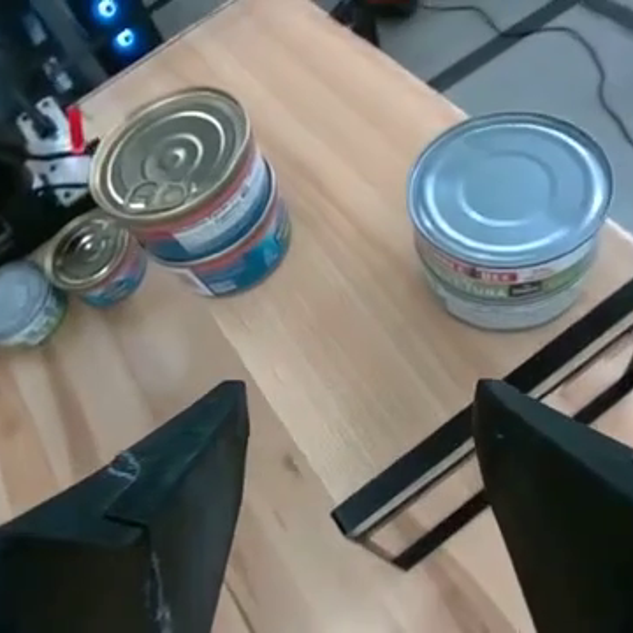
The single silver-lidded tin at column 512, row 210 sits 24 cm from the camera.
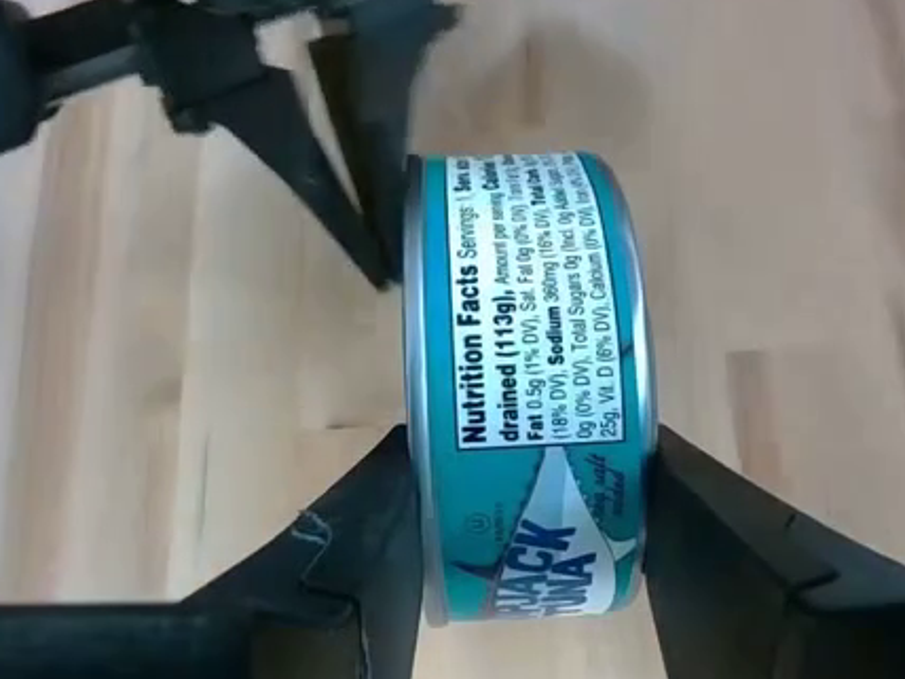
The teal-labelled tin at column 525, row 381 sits 9 cm from the camera.
